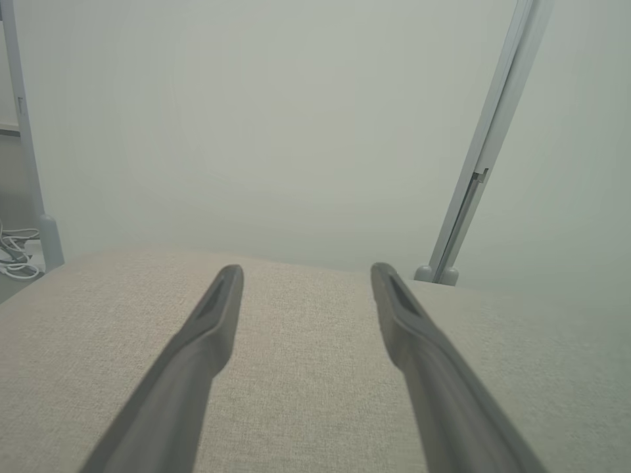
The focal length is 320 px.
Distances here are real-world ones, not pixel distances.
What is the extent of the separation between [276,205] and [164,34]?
1.304ft

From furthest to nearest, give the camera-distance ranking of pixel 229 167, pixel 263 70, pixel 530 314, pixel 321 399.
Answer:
pixel 229 167, pixel 263 70, pixel 530 314, pixel 321 399

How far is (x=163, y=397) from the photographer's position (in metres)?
0.062

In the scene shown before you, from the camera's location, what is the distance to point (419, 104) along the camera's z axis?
658 millimetres

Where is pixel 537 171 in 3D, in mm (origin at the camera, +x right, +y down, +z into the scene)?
(500, -146, 729)

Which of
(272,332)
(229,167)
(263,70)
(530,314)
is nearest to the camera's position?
(272,332)

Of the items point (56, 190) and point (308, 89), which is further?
point (56, 190)

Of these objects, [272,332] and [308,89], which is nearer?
[272,332]

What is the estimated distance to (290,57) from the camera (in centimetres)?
61.5

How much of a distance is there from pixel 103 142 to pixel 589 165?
3.502 ft

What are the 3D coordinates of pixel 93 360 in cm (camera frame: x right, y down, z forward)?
(-18.0, 10.0, 25.9)

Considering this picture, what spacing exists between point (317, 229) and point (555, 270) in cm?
62.6

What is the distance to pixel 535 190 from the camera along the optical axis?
74.8cm

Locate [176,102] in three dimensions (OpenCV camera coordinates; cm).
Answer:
(-28.1, -27.1, 64.5)

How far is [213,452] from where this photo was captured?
0.205 m

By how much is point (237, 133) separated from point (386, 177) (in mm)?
334

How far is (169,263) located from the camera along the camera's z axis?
0.429 meters

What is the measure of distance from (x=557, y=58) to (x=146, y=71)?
81.1 centimetres

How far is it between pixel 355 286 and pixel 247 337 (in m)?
0.173

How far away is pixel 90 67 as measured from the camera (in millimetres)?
605

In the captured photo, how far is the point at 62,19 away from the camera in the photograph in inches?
22.27

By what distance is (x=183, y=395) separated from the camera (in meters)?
0.065

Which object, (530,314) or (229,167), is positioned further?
(229,167)
